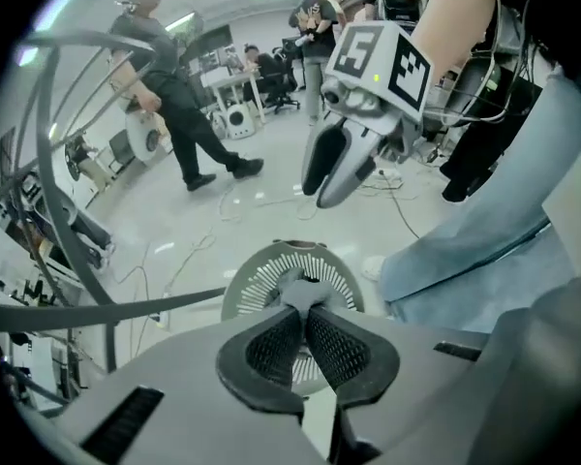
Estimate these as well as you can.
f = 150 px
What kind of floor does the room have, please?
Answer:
A pale, shiny floor with cables on it.
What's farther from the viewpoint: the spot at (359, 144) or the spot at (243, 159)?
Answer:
the spot at (243, 159)
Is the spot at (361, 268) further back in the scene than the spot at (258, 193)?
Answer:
no
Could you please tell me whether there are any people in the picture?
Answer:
Yes, there are several.
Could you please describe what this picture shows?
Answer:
A wide-angle view past a gripper's dark textured fingers shows a round slotted container on a pale floor, another gripper with black-and-white markers on a white block, and several people in a room with cables and equipment.
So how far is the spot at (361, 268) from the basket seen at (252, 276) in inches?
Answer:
18.0 inches
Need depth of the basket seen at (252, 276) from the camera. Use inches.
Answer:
15.9 inches
